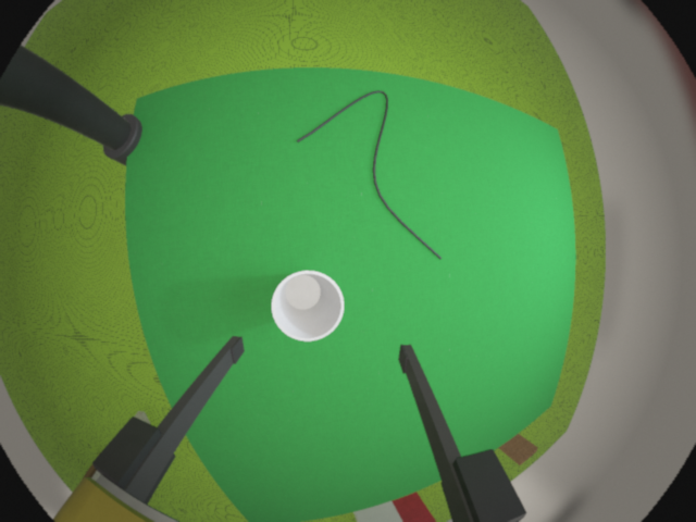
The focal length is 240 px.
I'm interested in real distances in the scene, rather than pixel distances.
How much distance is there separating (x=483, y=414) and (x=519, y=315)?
0.302 m

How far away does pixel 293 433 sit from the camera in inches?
15.45

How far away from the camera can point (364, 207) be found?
0.399 meters

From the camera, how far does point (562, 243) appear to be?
22.40 inches

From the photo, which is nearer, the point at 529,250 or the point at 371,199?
the point at 371,199

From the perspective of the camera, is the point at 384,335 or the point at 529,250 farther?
the point at 529,250

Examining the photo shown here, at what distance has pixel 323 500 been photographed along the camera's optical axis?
0.423 m

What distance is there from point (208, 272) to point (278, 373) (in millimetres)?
207

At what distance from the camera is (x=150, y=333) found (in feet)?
1.043

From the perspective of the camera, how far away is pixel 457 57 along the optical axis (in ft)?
4.800

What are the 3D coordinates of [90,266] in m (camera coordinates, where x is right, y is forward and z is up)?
(-1.628, 0.926, -0.038)

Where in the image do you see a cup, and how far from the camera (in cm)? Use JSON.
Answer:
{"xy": [308, 306], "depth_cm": 38.2}

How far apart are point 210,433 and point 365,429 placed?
0.325 m

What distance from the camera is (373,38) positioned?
50.25 inches

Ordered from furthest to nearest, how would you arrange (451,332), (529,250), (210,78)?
(529,250), (451,332), (210,78)

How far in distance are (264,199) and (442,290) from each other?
1.180ft

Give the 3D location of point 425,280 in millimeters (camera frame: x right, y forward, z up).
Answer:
(144, 437, -35)

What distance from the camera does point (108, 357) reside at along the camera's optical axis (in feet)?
3.191
